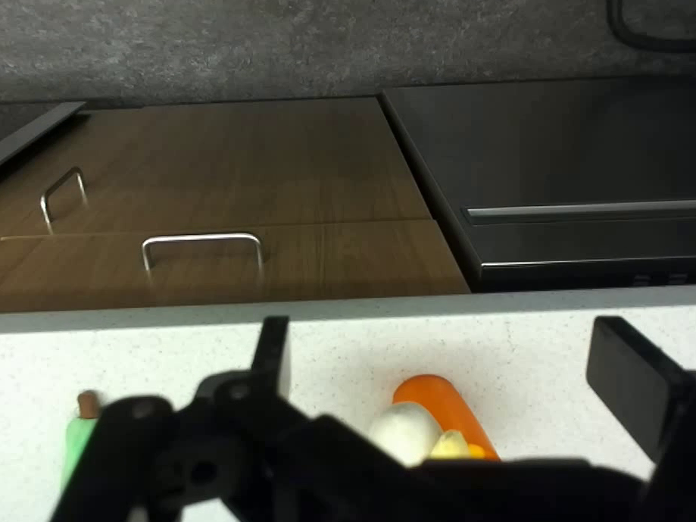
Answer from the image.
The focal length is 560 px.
From the viewpoint of this photo, the cup at pixel (x=440, y=401) is 39.1 cm away.
Of pixel (x=442, y=218) and pixel (x=548, y=347), the camera is farther from pixel (x=442, y=218).
Pixel (x=379, y=475) is at a depth of 8.5 cm.
Of pixel (x=563, y=26) and pixel (x=394, y=189), the lower depth value goes to pixel (x=394, y=189).
A string stretched from pixel (x=442, y=218) to the cup at pixel (x=440, y=401) would measure 23.3 cm.
